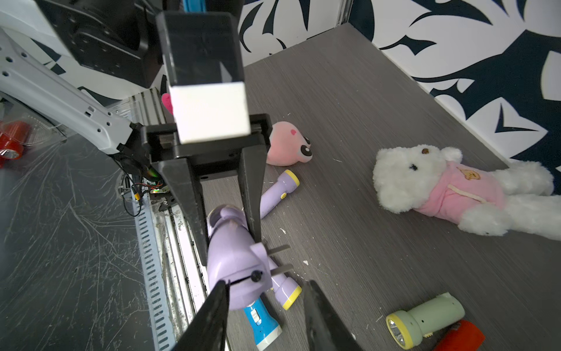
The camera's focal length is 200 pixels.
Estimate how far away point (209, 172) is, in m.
0.18
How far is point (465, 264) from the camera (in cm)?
37.6
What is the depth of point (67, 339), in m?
0.39
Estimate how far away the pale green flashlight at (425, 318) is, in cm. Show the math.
Physical span ~ 12.1 cm
Opposite edges: (392, 335), (459, 302)
Span in the image = sqrt((459 - 392)**2 + (335 - 302)**2) = 75 px
Depth = focal length * physical span / span in the image = 200 * 12.1 / 75 = 32.3 cm
